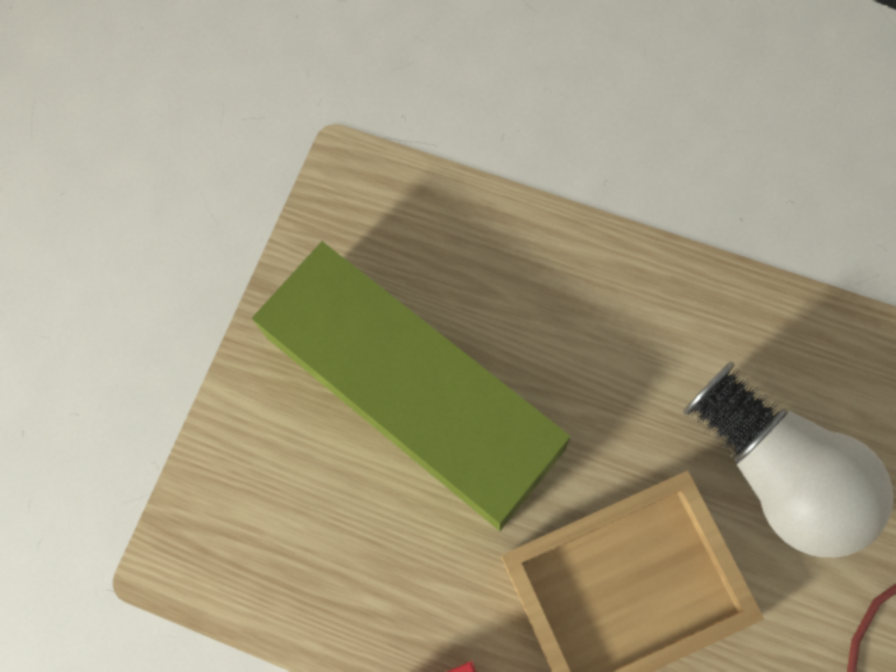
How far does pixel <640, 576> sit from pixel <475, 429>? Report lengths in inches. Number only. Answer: 3.1
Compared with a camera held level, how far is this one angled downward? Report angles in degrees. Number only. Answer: 73
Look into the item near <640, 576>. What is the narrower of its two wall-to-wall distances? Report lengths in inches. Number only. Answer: 1.8
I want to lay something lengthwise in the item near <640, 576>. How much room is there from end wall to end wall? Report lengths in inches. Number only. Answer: 2.4
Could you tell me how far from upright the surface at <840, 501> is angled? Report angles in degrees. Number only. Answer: 74
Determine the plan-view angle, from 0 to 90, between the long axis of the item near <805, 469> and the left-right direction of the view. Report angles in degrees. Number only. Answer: 46
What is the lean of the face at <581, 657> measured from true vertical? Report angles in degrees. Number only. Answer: 90
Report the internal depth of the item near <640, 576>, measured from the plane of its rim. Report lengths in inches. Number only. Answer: 0.3
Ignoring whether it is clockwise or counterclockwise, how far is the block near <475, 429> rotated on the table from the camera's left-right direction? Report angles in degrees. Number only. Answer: 40
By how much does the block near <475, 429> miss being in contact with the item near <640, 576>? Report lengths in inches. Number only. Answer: 0.3
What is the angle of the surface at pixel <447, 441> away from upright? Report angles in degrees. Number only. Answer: 90
